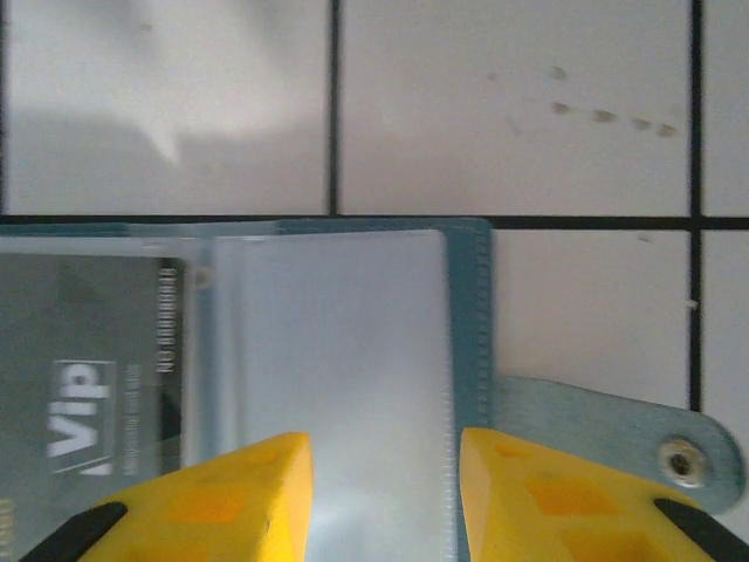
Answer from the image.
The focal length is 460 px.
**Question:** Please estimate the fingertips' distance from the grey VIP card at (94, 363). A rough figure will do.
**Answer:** 8 cm

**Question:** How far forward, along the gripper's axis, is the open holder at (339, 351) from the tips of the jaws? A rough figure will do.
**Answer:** 3 cm

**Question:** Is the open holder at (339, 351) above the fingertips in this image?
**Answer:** yes

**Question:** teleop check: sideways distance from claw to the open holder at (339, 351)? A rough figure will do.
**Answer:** 1 cm left

